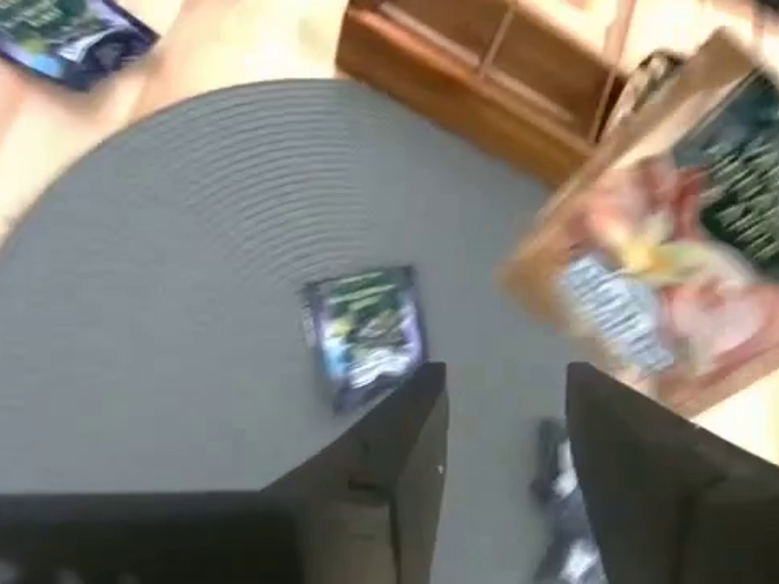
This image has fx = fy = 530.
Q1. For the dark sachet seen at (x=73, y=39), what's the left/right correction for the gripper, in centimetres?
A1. left by 21.5 cm

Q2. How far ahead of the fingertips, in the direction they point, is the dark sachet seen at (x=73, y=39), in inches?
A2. 8.2 in

